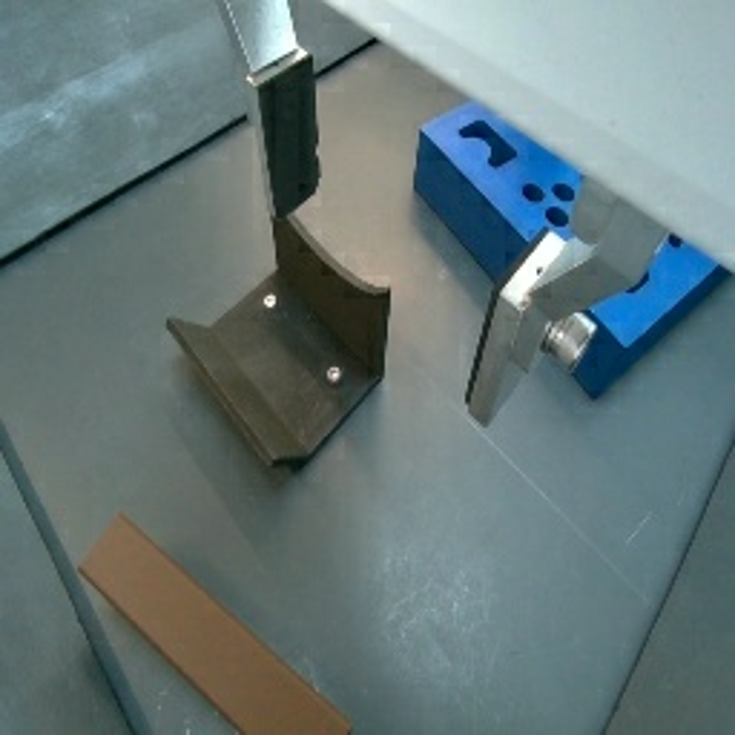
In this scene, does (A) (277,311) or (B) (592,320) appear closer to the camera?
(B) (592,320)

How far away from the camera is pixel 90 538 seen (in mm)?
285

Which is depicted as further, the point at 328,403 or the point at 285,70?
the point at 328,403

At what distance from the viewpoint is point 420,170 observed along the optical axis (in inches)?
16.93

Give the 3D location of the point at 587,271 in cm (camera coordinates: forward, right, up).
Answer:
(9.3, 4.8, 1.5)

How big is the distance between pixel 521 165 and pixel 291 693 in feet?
1.151

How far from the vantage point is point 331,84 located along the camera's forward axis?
1.744 feet

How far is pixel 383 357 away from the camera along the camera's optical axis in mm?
329

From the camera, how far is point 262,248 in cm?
40.5

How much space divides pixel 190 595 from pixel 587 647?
22.6cm

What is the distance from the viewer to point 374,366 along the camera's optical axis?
33.3 cm

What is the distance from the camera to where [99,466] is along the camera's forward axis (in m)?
0.307

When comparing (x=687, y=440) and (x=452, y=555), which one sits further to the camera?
(x=687, y=440)

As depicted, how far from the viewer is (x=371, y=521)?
0.966ft

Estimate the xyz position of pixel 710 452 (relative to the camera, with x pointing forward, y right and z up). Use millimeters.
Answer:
(323, 256, -46)

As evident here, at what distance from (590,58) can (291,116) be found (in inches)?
4.08

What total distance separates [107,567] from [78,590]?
6.1cm
